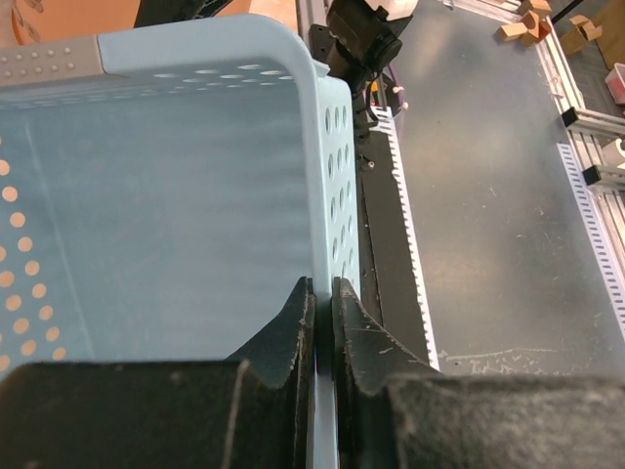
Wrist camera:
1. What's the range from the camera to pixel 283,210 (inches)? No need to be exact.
8in
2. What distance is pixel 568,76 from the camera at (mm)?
835mm
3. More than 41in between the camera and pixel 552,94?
no
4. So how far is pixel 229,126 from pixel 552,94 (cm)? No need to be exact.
81cm
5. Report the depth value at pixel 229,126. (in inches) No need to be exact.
7in
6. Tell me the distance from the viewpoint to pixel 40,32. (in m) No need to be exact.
0.39m
